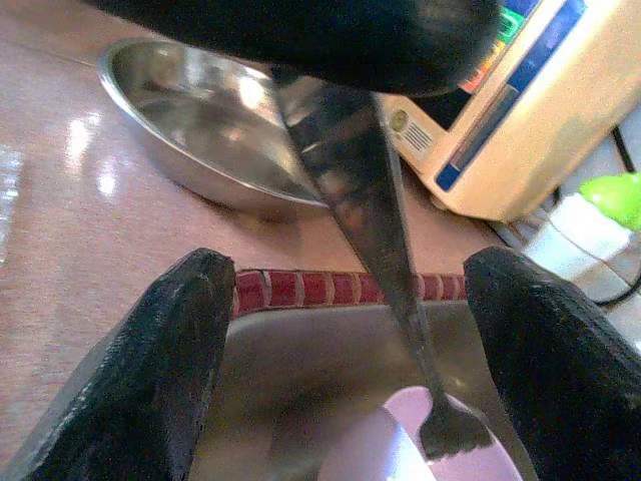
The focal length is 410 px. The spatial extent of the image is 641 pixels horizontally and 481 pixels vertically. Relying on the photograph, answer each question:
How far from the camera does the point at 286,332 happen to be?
0.21 metres

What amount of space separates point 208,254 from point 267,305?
10.3 centimetres

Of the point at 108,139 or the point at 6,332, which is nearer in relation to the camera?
the point at 6,332

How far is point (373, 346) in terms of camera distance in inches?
10.39

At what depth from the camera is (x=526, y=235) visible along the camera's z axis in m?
0.41

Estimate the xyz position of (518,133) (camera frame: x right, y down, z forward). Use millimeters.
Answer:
(144, -74, 287)

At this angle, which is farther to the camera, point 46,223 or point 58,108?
point 58,108

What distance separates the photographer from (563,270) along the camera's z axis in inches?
12.05

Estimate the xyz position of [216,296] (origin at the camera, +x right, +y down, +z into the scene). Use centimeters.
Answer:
(-2.3, 1.4, 9.0)

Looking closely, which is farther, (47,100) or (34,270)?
(47,100)

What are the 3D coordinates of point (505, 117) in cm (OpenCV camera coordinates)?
(13.3, -8.5, 28.5)

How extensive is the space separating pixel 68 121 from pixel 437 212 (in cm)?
28.5

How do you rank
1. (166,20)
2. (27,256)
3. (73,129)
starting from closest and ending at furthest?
1. (166,20)
2. (27,256)
3. (73,129)

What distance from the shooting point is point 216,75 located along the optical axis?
277mm

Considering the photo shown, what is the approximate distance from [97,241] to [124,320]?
0.11m

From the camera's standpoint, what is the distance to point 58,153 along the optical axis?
0.630 feet

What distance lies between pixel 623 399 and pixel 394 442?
0.18 meters

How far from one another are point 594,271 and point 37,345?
1.342ft

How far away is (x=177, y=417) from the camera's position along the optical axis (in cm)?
6.5

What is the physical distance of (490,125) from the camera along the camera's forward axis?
0.29m

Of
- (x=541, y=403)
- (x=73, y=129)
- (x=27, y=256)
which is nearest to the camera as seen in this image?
(x=541, y=403)

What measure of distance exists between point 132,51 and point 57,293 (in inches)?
6.18

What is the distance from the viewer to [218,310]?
0.09 metres
